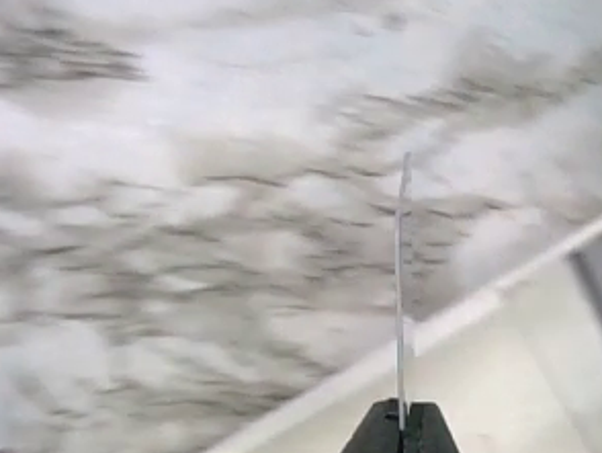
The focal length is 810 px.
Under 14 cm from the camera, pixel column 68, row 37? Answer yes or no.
No.

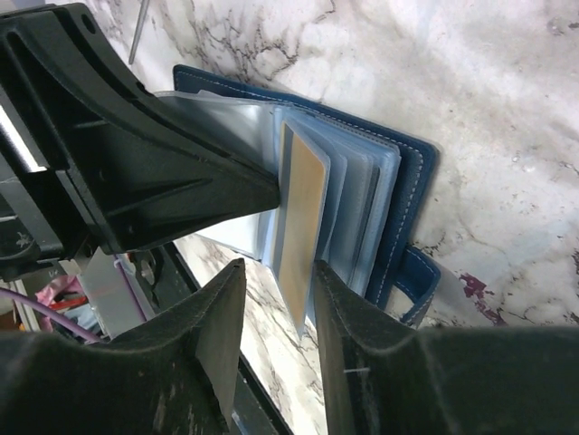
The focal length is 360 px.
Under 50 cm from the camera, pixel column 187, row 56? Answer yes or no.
Yes.

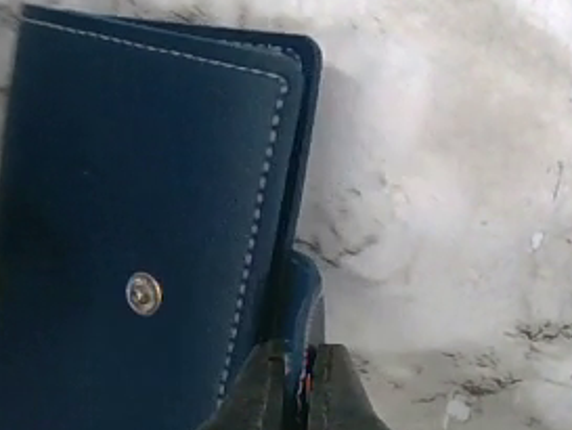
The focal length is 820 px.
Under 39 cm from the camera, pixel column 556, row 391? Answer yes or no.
Yes.

